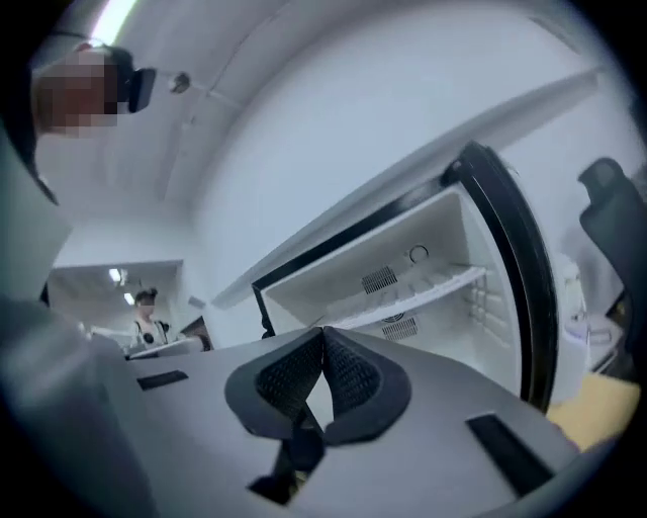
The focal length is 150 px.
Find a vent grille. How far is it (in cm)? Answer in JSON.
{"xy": [380, 279], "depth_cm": 37.2}
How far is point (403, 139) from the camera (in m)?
0.519
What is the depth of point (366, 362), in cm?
6.6
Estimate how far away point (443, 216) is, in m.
0.191
